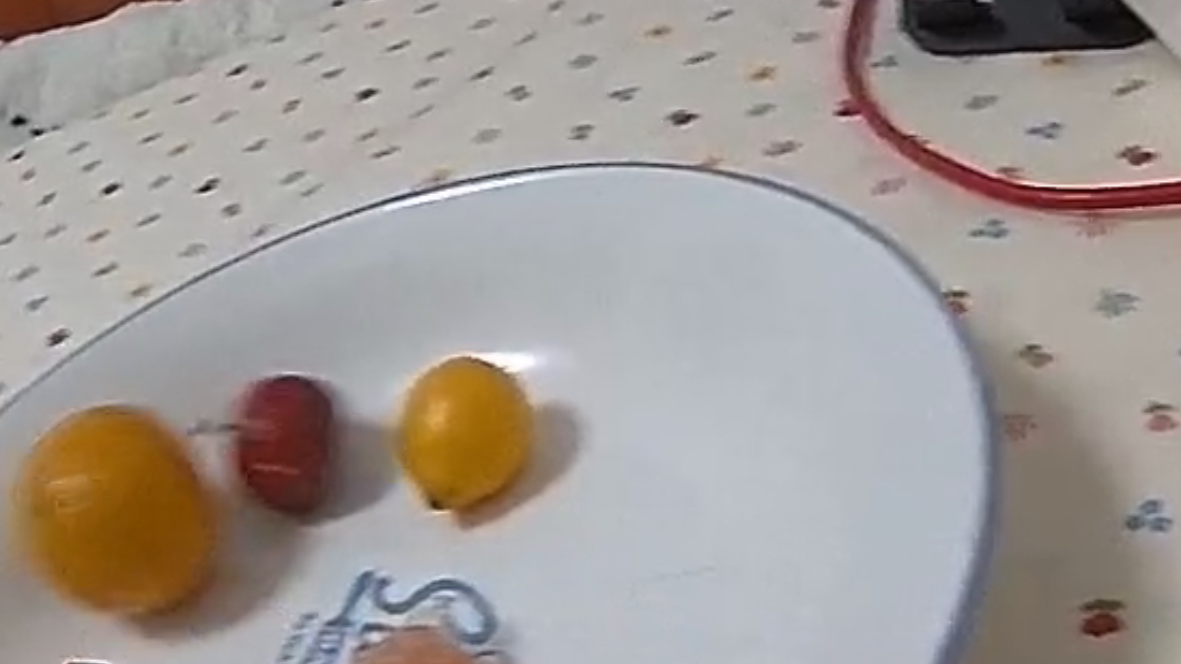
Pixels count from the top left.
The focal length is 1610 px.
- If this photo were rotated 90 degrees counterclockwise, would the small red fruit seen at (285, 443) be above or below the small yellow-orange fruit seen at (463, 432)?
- below
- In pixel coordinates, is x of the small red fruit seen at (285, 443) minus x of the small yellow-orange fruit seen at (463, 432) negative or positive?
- negative
